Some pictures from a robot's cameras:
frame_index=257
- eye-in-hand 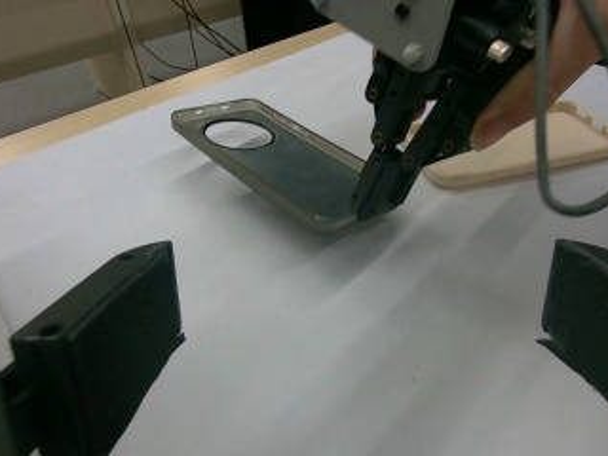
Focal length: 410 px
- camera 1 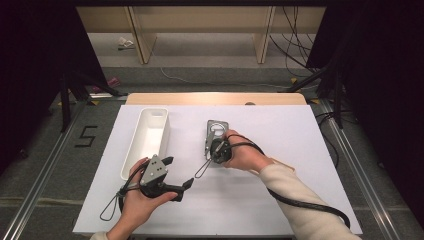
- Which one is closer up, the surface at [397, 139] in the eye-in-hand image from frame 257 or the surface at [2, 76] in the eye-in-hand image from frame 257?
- the surface at [397, 139] in the eye-in-hand image from frame 257
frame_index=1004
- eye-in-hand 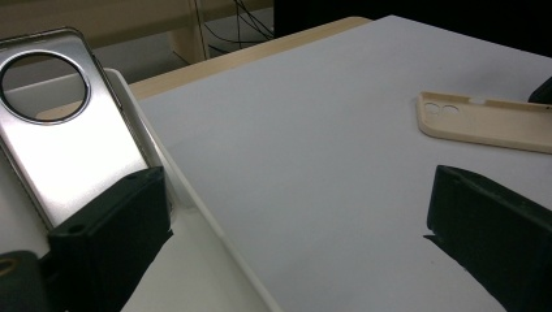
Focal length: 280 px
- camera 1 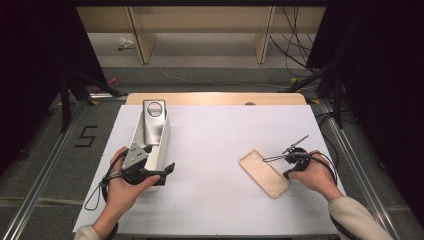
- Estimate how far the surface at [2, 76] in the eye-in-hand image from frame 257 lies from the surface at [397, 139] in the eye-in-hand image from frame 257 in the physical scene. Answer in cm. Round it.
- 164 cm
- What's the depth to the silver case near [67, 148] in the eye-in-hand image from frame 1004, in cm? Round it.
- 21 cm
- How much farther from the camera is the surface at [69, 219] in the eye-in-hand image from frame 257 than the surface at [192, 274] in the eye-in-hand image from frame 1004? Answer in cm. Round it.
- 10 cm
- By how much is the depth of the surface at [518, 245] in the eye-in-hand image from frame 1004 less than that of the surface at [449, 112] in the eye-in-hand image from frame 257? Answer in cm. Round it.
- 12 cm
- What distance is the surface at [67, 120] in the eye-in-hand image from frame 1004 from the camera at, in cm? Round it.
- 21 cm
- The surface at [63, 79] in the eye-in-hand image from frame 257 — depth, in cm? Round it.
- 221 cm
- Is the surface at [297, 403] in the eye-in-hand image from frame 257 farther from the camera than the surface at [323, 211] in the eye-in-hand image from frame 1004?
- no
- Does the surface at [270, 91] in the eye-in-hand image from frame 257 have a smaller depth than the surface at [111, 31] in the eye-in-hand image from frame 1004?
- yes
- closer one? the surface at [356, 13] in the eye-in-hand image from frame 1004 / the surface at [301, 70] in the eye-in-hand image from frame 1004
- the surface at [301, 70] in the eye-in-hand image from frame 1004
